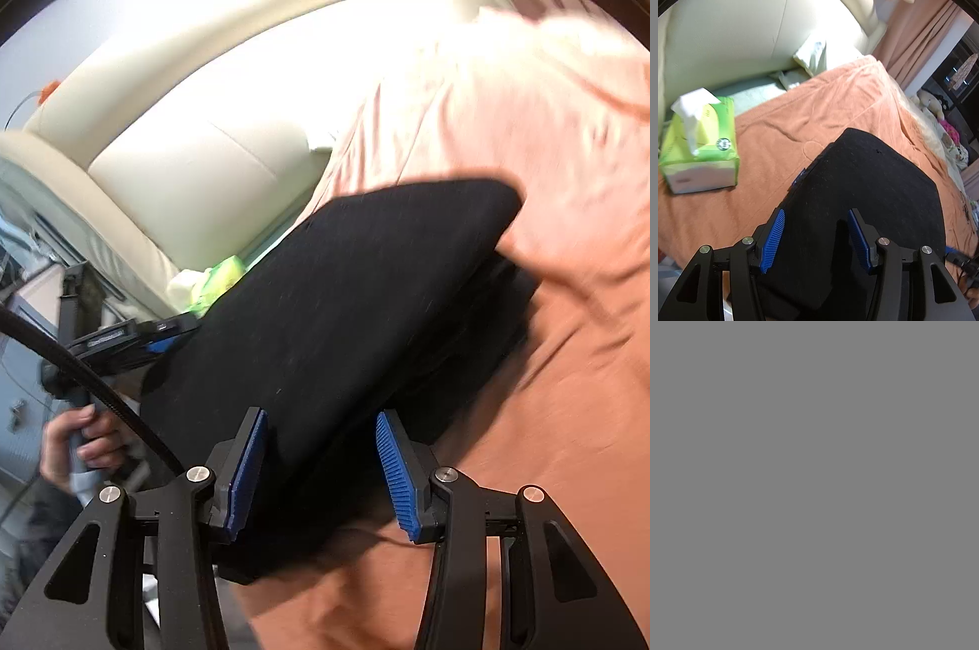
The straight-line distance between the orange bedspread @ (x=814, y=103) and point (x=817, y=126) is 5.9 centimetres.
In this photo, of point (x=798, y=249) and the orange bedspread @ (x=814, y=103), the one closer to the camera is point (x=798, y=249).
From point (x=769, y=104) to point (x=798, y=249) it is 26.8 centimetres.
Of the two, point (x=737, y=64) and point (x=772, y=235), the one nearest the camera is point (x=772, y=235).
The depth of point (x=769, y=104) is 28.3 centimetres.
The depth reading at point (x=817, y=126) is 31.9 centimetres.
